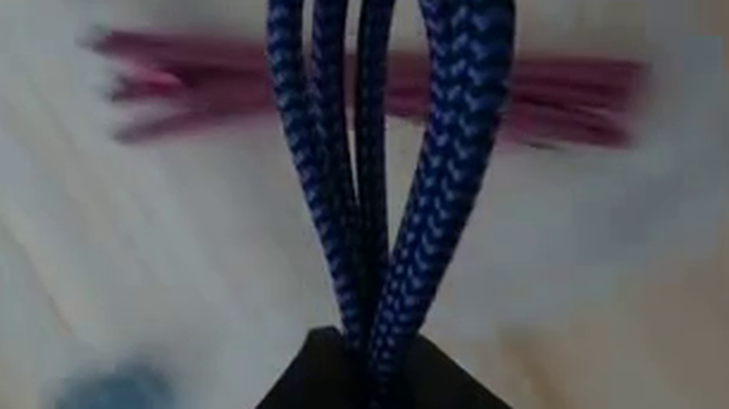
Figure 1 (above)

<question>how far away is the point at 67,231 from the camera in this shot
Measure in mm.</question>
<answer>296mm</answer>
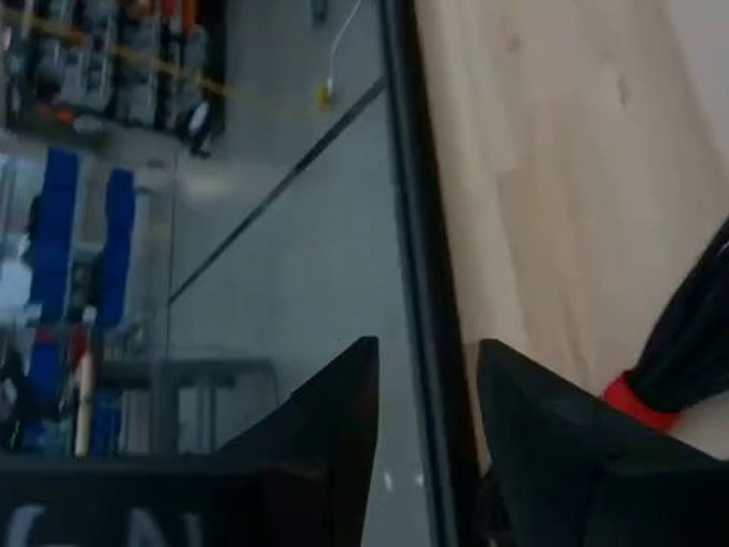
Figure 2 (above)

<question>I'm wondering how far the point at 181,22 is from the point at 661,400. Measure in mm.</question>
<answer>4387mm</answer>
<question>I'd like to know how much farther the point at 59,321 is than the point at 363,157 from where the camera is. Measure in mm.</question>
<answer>1475mm</answer>
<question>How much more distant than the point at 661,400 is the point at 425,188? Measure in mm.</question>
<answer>127mm</answer>
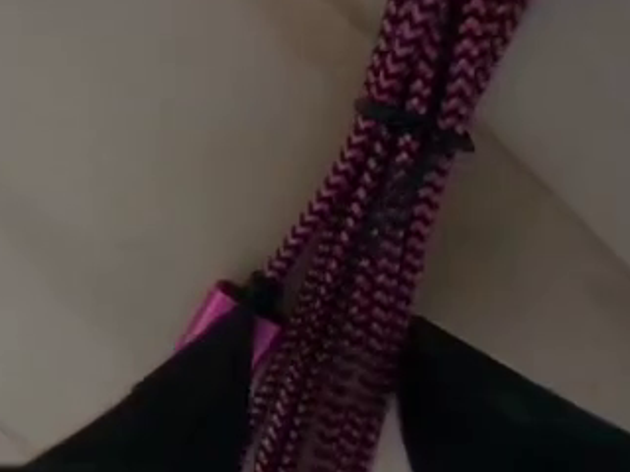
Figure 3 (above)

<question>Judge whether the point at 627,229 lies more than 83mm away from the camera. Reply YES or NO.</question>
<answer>YES</answer>
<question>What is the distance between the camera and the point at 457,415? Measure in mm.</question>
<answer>79mm</answer>
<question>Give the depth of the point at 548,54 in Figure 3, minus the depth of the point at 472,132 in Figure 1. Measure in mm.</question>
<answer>22mm</answer>
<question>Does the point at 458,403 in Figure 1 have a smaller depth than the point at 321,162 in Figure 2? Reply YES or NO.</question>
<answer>YES</answer>
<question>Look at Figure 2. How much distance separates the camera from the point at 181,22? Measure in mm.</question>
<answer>3798mm</answer>
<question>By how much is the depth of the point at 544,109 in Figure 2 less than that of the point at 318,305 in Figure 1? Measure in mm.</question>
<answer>42mm</answer>
